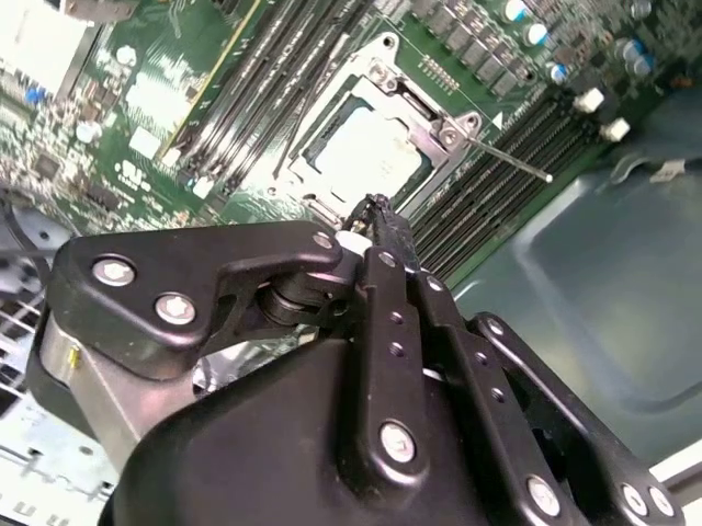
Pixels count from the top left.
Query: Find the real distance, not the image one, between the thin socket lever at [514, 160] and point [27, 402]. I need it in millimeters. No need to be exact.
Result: Looks like 289 mm.
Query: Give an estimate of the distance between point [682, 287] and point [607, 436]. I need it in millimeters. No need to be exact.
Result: They're about 85 mm apart.
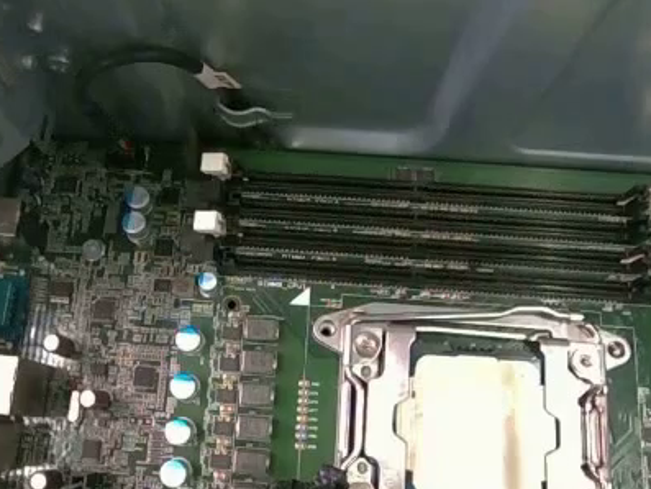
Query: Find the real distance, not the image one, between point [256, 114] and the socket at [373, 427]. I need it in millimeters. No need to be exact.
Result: Looks like 108 mm.
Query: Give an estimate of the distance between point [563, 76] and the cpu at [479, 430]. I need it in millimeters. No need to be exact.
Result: They're about 107 mm apart.
